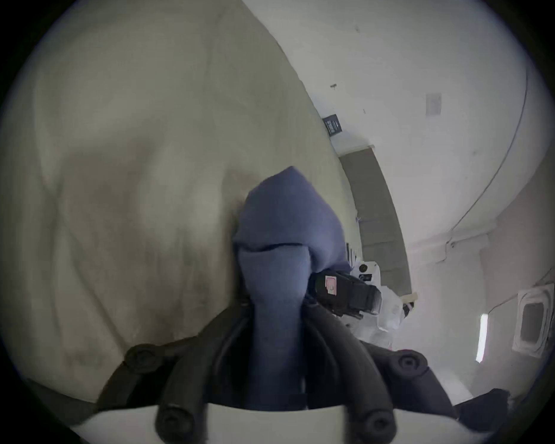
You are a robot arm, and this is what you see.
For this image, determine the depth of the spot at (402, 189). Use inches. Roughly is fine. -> 68 in
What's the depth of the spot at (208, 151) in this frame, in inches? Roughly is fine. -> 4 in
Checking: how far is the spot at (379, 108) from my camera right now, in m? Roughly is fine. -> 0.91 m
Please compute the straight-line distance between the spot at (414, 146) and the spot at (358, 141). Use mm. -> 603 mm
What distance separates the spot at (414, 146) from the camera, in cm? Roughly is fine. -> 114 cm
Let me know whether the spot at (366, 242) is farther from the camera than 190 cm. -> Nope
